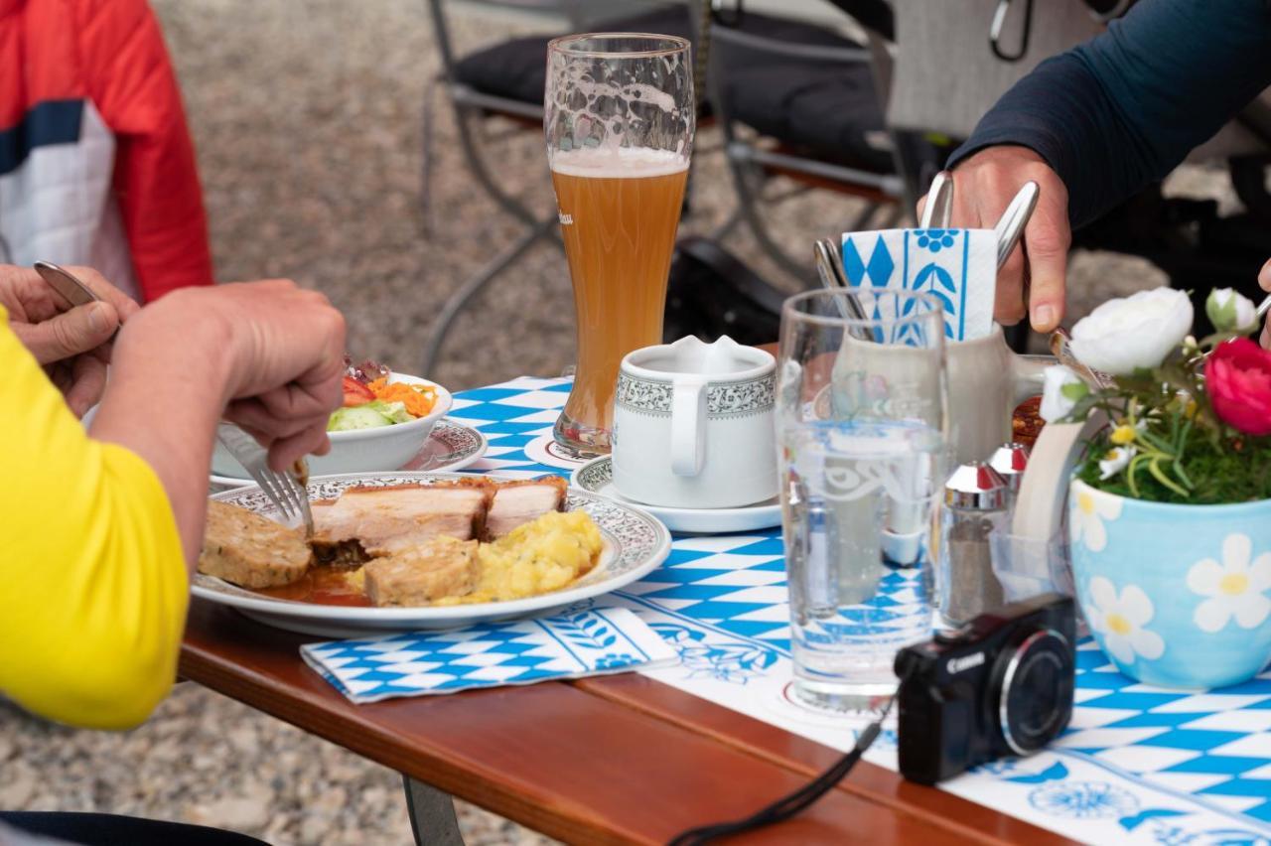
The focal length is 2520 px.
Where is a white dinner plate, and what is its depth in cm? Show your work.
Location: (351, 622)
Opposite edges: (195, 587), (667, 549)
Apparent size = √((667 - 195)² + (587 - 549)²) = 474 px
True size ≈ 23.4 cm
Depth = focal length × true size / apparent size = 2520 × 23.4 / 474 = 124.4 cm
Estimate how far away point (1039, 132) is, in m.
1.678
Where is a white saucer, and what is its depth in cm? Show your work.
Location: (430, 455)
Opposite edges: (213, 483), (486, 442)
Apparent size = √((486 - 213)² + (483 - 442)²) = 276 px
True size ≈ 16.4 cm
Depth = focal length × true size / apparent size = 2520 × 16.4 / 276 = 149.7 cm
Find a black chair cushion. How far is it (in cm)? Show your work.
Location: (531, 55)
Opposite edges: (458, 80), (686, 14)
Apparent size = √((686 - 458)² + (80 - 14)²) = 237 px
True size ≈ 31.1 cm
Depth = focal length × true size / apparent size = 2520 × 31.1 / 237 = 330.7 cm
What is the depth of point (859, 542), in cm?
112.2
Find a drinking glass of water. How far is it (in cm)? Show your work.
Location: (857, 485)
Opposite edges: (853, 713), (865, 290)
Apparent size = √((865 - 853)² + (713 - 290)²) = 423 px
True size ≈ 18.9 cm
Depth = focal length × true size / apparent size = 2520 × 18.9 / 423 = 112.6 cm
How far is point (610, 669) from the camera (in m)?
1.191
